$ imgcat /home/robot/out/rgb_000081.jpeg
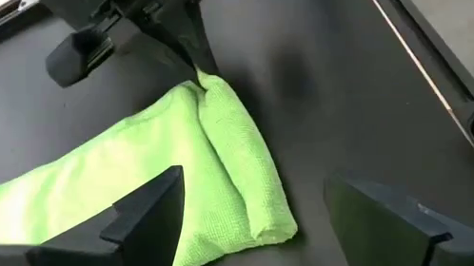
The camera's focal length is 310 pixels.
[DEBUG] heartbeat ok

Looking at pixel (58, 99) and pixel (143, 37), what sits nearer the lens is pixel (143, 37).
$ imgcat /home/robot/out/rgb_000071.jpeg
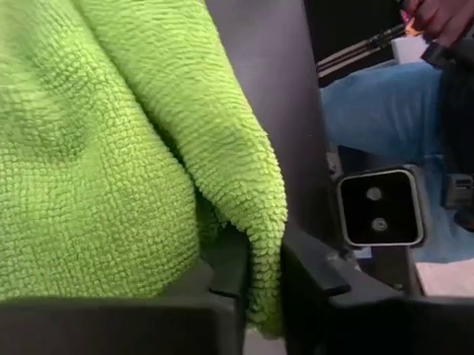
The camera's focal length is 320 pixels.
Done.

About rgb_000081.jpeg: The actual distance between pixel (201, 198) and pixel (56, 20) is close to 0.410 m.
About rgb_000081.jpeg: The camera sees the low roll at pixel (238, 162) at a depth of 0.211 m.
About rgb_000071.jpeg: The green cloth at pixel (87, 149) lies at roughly 0.086 m from the camera.
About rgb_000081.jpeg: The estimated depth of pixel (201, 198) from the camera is 0.215 m.
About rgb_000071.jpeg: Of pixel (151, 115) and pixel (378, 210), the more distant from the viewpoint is pixel (378, 210).
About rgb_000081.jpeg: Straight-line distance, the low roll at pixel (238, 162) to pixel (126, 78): 0.181 m.
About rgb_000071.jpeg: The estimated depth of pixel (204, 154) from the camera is 0.095 m.
